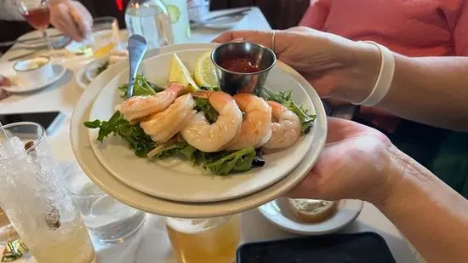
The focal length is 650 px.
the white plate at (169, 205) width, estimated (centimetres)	21.7
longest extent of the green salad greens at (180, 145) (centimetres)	21.6
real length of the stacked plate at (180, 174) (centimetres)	23.3
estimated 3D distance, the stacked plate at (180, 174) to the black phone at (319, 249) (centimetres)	16.2
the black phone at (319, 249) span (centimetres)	15.1
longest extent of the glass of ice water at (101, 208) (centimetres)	9.4
